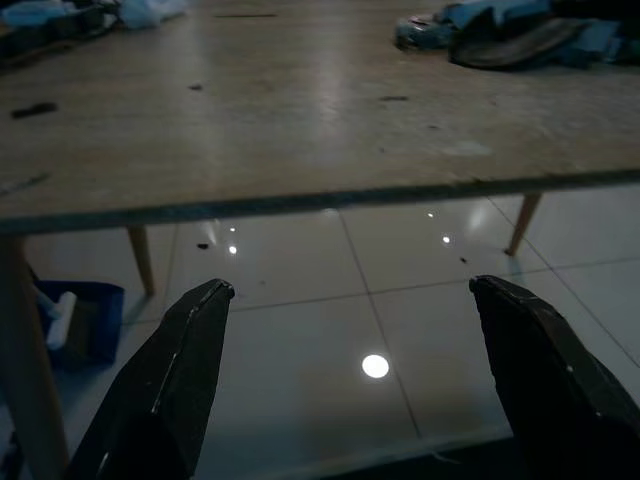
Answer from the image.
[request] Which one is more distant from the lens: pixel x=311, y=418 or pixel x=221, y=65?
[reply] Pixel x=311, y=418
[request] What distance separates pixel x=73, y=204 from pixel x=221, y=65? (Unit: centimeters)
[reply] Roughly 23.7 cm
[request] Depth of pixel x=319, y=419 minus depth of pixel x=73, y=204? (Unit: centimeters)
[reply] Roughly 64.7 cm
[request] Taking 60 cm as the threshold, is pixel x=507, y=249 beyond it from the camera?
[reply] Yes
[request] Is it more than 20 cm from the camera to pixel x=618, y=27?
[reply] Yes
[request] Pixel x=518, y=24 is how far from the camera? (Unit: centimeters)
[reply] Roughly 44.5 cm
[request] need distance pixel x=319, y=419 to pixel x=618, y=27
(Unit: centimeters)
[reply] Roughly 80.2 cm
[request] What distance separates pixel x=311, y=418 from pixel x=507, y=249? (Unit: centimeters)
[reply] Roughly 82.2 cm
